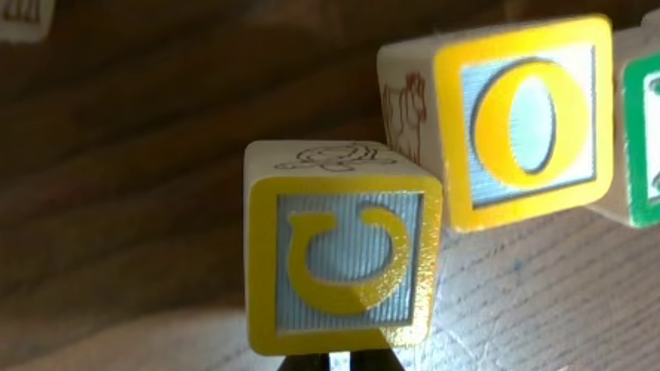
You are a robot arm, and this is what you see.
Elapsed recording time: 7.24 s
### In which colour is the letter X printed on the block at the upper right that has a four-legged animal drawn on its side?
The letter is O, not X; it is yellow-orange.

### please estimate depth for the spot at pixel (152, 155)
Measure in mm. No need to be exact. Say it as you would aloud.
ninety-four millimetres

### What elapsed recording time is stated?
The stated elapsed recording time is 7.24 s.

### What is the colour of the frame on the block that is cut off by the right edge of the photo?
Green

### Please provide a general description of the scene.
Several toy alphabet blocks with raised letters and coloured frames are shown close up above or on a brown wood-grain surface. One block is prominent near the centre, with others to its right and part of another pale object at the upper left. Dark gripper tips are visible at the bottom edge.

